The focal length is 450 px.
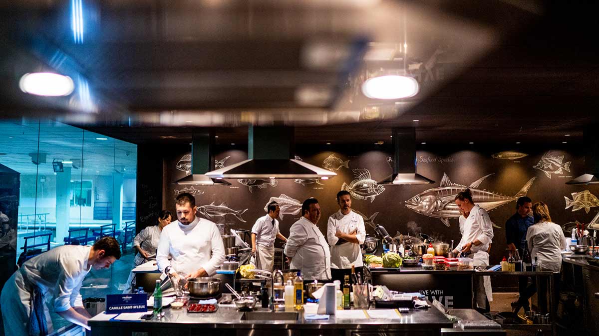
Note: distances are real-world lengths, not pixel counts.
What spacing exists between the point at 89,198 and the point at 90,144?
0.85m

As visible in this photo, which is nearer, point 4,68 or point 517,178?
point 4,68

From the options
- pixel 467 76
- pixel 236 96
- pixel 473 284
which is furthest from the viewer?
pixel 473 284

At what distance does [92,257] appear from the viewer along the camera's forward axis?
11.6 feet

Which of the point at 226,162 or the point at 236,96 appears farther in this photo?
the point at 226,162

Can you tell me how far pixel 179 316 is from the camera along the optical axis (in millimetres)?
3258

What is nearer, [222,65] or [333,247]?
[222,65]

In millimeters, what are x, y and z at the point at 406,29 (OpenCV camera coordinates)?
(644, -835, 2730)

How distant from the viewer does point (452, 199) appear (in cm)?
875

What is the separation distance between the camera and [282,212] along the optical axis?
8.87 m

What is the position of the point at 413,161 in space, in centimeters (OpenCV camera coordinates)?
(175, -10, 695)

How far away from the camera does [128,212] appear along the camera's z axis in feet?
28.8

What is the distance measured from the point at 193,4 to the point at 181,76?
1.49 meters

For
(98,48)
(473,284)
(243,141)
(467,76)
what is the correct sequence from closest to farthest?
1. (98,48)
2. (467,76)
3. (473,284)
4. (243,141)

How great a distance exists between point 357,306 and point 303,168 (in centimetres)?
157

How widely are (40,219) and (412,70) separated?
4826mm

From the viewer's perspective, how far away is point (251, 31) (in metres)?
2.74

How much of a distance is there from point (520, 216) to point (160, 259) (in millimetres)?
5606

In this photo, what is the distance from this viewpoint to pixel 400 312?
3.39 metres

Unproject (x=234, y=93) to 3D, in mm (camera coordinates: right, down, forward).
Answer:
(-632, -725, 4414)

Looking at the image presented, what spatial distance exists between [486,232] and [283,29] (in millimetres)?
4719

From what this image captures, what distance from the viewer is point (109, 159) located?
7996 millimetres

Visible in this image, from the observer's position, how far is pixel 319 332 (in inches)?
124
